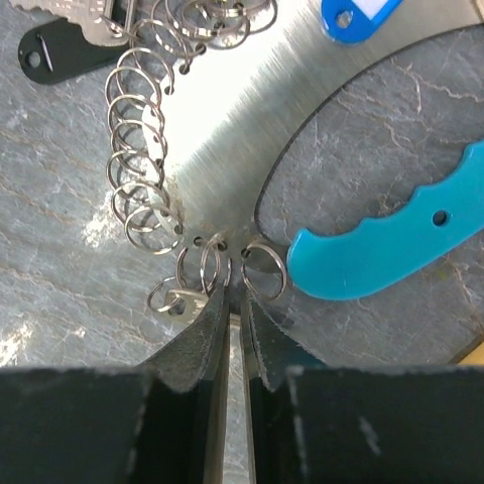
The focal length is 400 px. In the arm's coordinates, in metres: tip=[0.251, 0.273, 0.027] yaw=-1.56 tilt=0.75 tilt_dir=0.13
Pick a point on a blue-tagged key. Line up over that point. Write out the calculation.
Blue-tagged key: at (350, 20)
Going straight down, the gripper lands at: (235, 296)
Gap right in the picture ≈ 0.041 m
Gap up in the picture ≈ 0.101 m
Picture right, in the arm's axes = (cos(yaw), sin(yaw)) = (cos(-1.56), sin(-1.56)) = (0.011, -1.000)
Picture up, in the arm's axes = (-sin(yaw), cos(yaw)) = (1.000, 0.011)
Move = gap right * picture right + gap up * picture up = 0.041 * (0.011, -1.000) + 0.101 * (1.000, 0.011) = (0.101, -0.040) m
Target = tip + move = (0.251, 0.273) + (0.101, -0.040) = (0.352, 0.233) m
Distance to move = sqrt(0.101^2 + (-0.040)^2) = 0.109 m
Lined up already (within 0.02 m)? 0.109 >= 0.02, so no
